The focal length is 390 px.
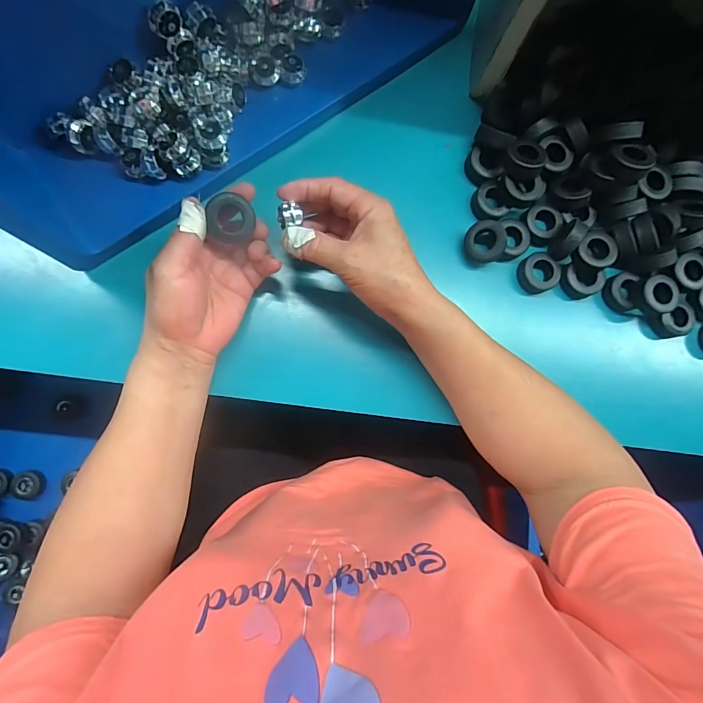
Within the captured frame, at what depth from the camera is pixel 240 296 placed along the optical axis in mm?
322

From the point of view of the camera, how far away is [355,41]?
0.38 m

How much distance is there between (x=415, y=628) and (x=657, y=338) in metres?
0.38

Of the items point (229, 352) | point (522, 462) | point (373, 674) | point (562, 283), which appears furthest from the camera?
point (562, 283)

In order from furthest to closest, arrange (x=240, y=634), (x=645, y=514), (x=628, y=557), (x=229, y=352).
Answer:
(x=229, y=352), (x=645, y=514), (x=628, y=557), (x=240, y=634)

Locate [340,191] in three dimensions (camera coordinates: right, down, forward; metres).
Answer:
(-0.008, -0.120, 0.290)

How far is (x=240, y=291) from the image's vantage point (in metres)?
0.32

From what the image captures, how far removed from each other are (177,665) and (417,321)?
24.6 cm

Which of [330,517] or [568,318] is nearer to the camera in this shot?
[330,517]

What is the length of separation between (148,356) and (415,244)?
0.26 meters

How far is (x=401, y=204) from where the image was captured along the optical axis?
39.5 cm

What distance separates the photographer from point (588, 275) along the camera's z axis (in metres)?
0.37

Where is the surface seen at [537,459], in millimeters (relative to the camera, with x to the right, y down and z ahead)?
(142, 82, 296)

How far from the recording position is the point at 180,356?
0.29m

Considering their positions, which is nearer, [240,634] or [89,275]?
[240,634]

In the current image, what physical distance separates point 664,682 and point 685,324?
33.6 centimetres

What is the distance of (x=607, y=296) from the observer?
389 millimetres

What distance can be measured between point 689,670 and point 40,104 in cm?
53.4

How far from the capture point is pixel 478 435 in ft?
1.07

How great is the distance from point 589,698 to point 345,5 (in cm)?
54.2

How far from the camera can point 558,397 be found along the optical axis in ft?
0.98

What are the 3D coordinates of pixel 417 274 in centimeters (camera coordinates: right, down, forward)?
(4.9, -5.6, 28.4)
